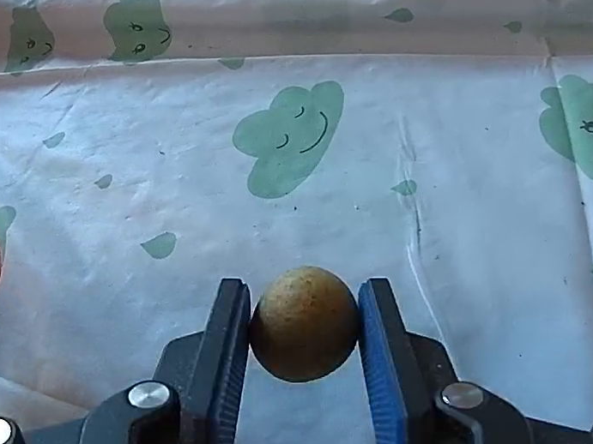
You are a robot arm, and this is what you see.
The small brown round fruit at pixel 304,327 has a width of 0.023 metres.
